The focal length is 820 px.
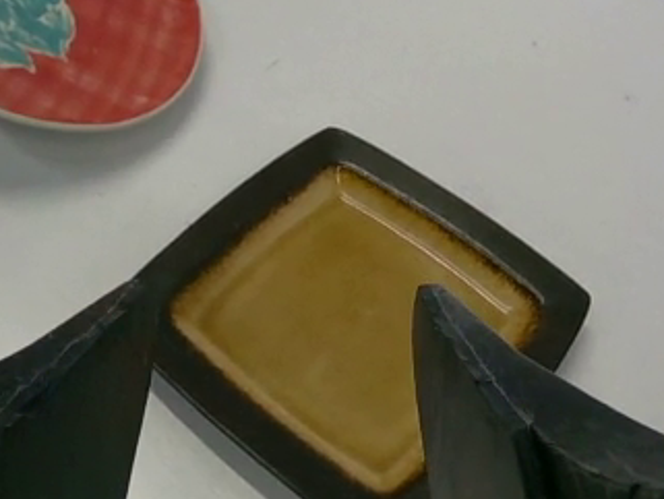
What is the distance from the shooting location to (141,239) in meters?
0.47

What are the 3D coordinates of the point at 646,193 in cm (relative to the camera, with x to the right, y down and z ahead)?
(20.9, -3.8, 54.2)

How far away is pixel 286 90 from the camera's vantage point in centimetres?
55.5

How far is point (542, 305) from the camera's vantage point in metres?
0.45

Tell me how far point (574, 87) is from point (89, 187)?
35.2cm

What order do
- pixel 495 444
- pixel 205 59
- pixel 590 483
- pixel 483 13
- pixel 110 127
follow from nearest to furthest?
1. pixel 590 483
2. pixel 495 444
3. pixel 110 127
4. pixel 205 59
5. pixel 483 13

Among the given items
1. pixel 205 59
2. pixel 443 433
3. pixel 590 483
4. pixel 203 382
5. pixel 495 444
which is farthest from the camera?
pixel 205 59

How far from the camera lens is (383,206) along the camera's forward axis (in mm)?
485

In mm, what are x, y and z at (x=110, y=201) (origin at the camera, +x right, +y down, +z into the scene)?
(-132, -29, 479)

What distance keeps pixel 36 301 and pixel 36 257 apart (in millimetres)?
29

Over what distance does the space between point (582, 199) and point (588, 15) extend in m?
0.20

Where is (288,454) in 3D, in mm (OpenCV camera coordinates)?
(-20, 93, 379)

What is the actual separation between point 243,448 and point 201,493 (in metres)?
0.03

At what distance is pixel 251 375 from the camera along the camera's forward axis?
0.42 metres

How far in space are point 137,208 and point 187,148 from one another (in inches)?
2.22

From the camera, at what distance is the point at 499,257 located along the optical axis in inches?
18.26

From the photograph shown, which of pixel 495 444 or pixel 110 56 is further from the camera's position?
pixel 110 56

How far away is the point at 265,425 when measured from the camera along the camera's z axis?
38.7 cm

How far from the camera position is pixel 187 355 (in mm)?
402

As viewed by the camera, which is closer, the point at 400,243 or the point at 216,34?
the point at 400,243

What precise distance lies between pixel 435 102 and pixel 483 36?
0.09 m

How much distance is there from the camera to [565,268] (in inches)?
19.48

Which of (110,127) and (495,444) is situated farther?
(110,127)
